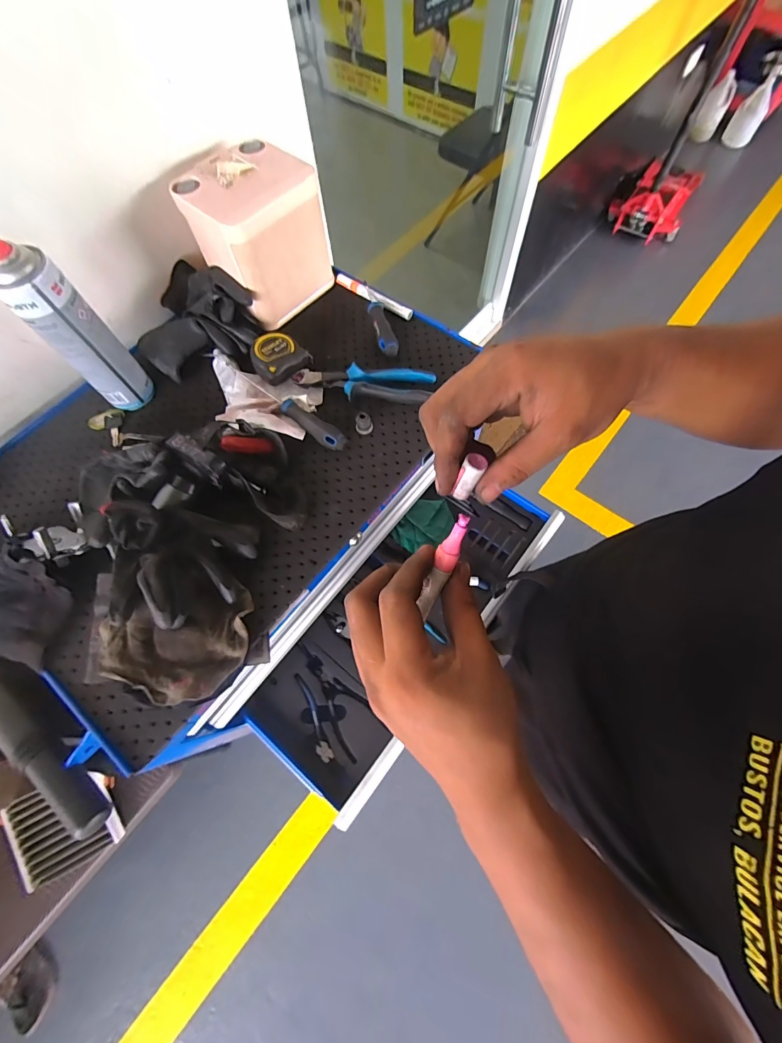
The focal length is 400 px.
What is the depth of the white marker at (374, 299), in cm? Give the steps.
Opposite edges: (335, 275), (412, 317)
True span across the view ~ 14.1 cm
Span in the image = sqrt((412 - 335)**2 + (317 - 275)**2) = 88 px
Depth = focal length * true span / span in the image = 400 * 14.1 / 88 = 64.1 cm
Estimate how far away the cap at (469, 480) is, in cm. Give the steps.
Opposite edges: (480, 454), (457, 500)
True span across the view ~ 3.3 cm
Span in the image = sqrt((480 - 457)**2 + (500 - 454)**2) = 51 px
Depth = focal length * true span / span in the image = 400 * 3.3 / 51 = 25.9 cm
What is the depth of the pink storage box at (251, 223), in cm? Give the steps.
Opposite edges: (211, 152), (321, 296)
True span across the view ~ 26.6 cm
Span in the image = sqrt((321 - 211)**2 + (296 - 152)**2) = 181 px
Depth = focal length * true span / span in the image = 400 * 26.6 / 181 = 58.8 cm
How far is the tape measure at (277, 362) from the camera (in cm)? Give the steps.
Opposite edges: (255, 373), (302, 347)
True span across the view ~ 7.6 cm
Span in the image = sqrt((302 - 255)**2 + (373 - 347)**2) = 54 px
Depth = focal length * true span / span in the image = 400 * 7.6 / 54 = 56.3 cm
